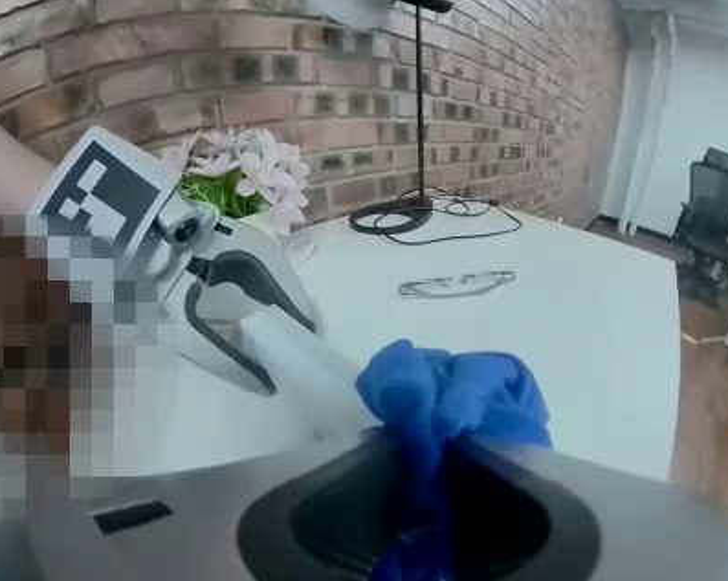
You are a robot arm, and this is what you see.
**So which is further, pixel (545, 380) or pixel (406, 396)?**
pixel (545, 380)

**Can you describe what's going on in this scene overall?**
Two grippers are working over a white table beside a brick wall, and the nearer one has hold of some blue fabric. Pink flowers with green leaves, a pair of glasses and a dark stand with a cable are also on the table. An office chair stands on the floor in the background.

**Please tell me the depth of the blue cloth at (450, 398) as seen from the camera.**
approx. 3.7 in

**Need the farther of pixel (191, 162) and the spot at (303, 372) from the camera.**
pixel (191, 162)

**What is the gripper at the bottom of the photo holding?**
A bunched-up blue cloth

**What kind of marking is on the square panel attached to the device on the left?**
It has a blocky black and white pattern, like a printed visual marker.

